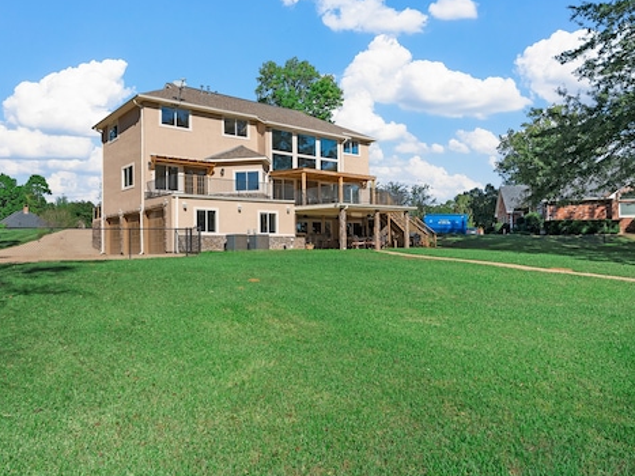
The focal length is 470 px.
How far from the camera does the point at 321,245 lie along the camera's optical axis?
3042cm

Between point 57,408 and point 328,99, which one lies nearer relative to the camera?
point 57,408

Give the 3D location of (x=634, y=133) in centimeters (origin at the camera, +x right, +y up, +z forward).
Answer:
(1421, 471, 2228)

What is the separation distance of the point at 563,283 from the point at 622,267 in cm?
620

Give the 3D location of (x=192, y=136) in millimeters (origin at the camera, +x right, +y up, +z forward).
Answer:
(-7174, 5789, 26143)

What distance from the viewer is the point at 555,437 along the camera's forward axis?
4323mm

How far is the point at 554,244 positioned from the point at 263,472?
1176 inches

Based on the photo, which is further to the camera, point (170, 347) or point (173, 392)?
point (170, 347)

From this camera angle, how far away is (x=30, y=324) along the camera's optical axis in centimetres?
694

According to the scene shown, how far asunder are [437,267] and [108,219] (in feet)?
71.8

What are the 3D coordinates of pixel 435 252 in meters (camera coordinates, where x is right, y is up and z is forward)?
(5.56, -0.67, 22.75)

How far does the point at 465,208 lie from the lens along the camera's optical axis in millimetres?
72088

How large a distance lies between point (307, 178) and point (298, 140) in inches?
113

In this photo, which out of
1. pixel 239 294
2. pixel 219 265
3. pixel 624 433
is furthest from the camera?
pixel 219 265

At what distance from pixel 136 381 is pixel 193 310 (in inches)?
113

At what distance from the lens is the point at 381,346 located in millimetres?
6644

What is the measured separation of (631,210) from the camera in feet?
140

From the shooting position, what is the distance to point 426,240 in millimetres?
29366

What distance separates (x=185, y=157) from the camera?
84.4 feet

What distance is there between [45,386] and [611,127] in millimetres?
23056

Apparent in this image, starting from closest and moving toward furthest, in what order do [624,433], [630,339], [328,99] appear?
1. [624,433]
2. [630,339]
3. [328,99]

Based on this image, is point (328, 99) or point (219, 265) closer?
point (219, 265)

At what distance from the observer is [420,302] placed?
372 inches
